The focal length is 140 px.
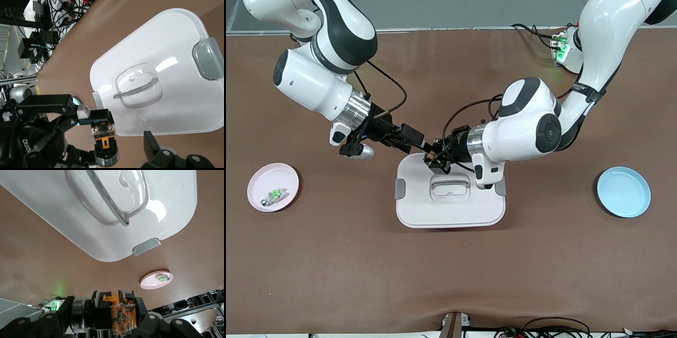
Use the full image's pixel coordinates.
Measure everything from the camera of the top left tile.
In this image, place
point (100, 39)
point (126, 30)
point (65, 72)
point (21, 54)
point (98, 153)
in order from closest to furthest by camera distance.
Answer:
point (98, 153) → point (126, 30) → point (100, 39) → point (65, 72) → point (21, 54)

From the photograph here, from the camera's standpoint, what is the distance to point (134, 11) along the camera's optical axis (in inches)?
17.86

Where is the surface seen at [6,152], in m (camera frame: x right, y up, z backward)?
(-0.111, -0.071, -0.140)

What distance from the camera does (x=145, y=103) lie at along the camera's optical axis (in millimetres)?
315

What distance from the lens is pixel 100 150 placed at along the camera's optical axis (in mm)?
149

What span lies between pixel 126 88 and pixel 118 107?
66mm

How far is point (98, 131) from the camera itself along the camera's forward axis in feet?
0.454

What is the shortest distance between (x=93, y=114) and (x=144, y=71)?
0.193m

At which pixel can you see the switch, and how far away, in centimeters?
(104, 134), 13.9 centimeters

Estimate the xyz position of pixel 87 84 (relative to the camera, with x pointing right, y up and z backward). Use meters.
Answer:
(-0.135, 0.000, -0.721)

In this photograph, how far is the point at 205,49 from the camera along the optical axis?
212 millimetres

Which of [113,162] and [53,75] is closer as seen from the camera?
[113,162]

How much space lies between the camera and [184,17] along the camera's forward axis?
224mm

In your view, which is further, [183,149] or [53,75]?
[53,75]

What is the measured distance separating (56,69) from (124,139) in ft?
2.251

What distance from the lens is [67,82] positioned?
2.868 feet

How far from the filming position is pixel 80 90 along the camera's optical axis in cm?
78.0

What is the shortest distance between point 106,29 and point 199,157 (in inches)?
21.54
